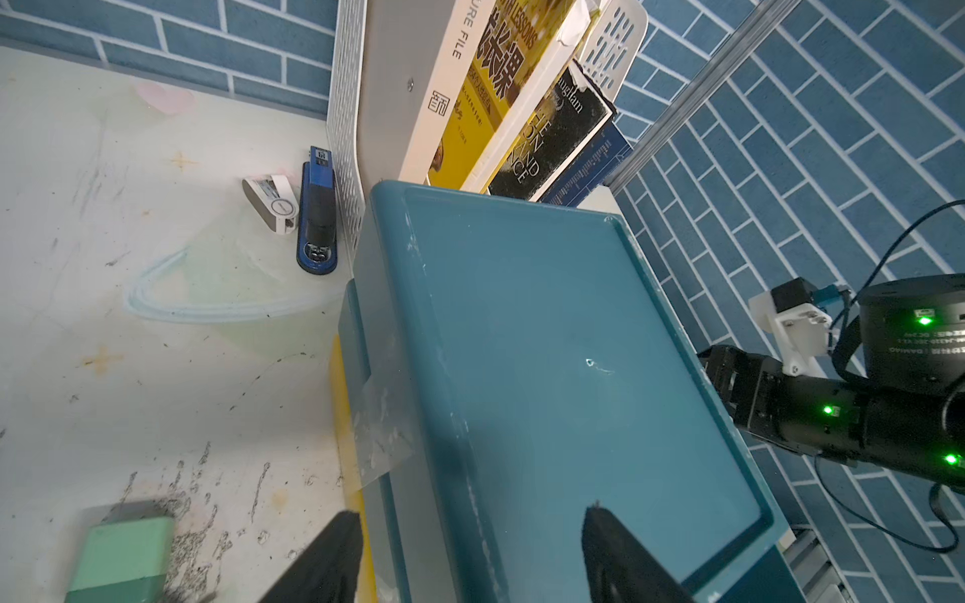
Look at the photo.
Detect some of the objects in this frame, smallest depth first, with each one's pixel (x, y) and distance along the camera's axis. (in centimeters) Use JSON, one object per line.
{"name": "green block", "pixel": [126, 562], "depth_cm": 21.4}
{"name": "yellow book", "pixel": [524, 46], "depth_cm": 31.1}
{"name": "blue stapler", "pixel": [316, 253], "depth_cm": 37.4}
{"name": "black book", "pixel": [570, 115], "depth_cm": 38.8}
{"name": "white plastic basket", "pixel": [343, 111], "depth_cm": 39.8}
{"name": "white plastic basket", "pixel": [606, 58], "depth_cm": 44.7}
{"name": "dark blue book", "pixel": [608, 147], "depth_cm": 45.2}

